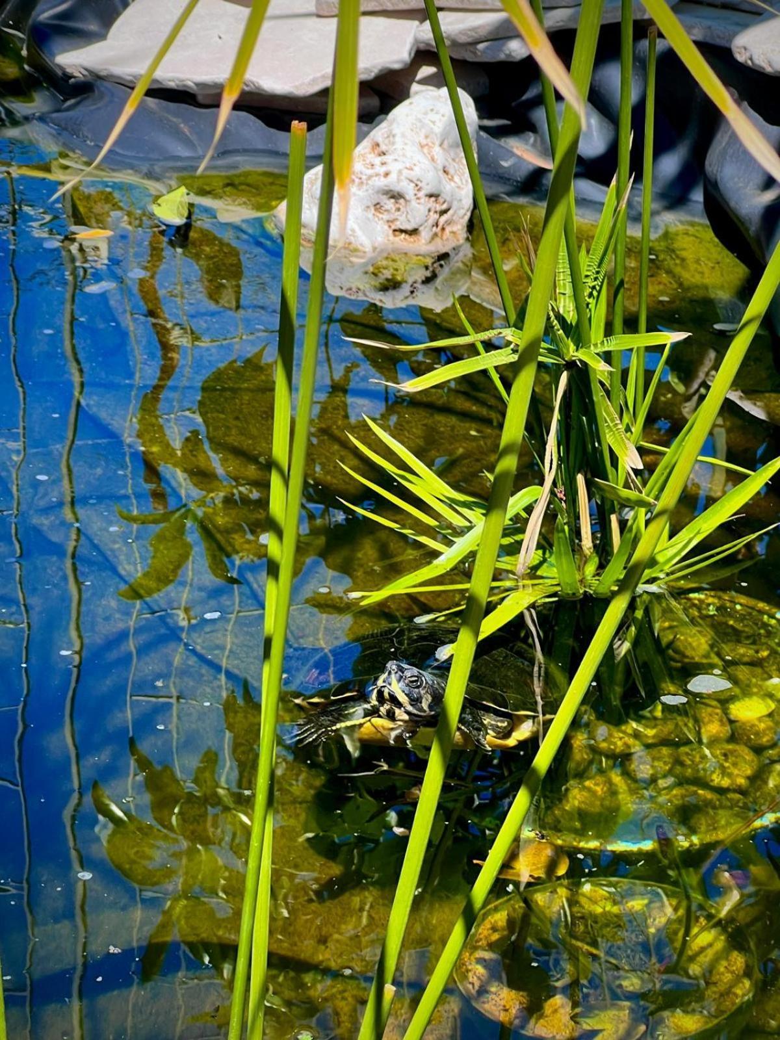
The turtle lies at roughly 0.99 metres from the camera.
